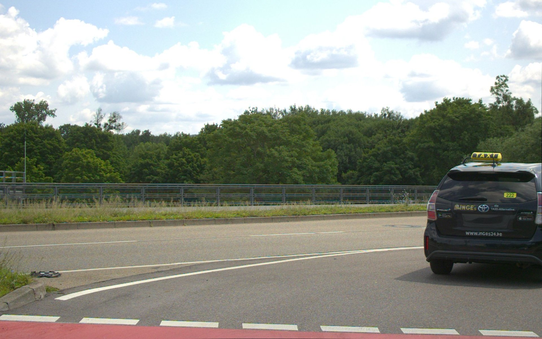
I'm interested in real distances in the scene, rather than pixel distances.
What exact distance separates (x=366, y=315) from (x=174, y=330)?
85.0 inches

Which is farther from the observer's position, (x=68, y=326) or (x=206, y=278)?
(x=206, y=278)

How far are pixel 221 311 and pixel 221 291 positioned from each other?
4.35 ft

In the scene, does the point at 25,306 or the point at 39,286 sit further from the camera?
the point at 39,286

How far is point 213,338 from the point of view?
8259mm

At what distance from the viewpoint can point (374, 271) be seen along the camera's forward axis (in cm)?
1354

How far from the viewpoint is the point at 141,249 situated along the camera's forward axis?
1601cm

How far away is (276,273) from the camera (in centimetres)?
1280

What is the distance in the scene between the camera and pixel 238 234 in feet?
66.5

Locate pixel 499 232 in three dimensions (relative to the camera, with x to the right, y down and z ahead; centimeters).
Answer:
(281, 80, 1178)

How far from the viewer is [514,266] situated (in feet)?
38.0

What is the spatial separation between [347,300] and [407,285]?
183 cm

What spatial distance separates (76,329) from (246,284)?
3499 millimetres

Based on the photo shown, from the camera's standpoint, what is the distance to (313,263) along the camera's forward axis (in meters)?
14.3

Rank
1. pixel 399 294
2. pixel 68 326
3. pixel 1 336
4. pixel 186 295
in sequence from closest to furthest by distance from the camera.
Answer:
pixel 1 336 → pixel 68 326 → pixel 186 295 → pixel 399 294

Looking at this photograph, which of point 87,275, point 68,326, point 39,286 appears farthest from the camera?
point 87,275

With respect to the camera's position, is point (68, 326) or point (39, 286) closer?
point (68, 326)

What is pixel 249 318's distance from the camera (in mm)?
9198

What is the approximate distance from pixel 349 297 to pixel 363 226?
43.2ft

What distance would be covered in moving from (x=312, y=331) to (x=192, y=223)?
14512 mm

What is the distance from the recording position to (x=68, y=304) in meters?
9.53

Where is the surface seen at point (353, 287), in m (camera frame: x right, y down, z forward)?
(1.03, 1.48, 11.84)

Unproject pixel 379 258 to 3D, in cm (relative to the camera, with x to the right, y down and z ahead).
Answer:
(176, 146, 1537)
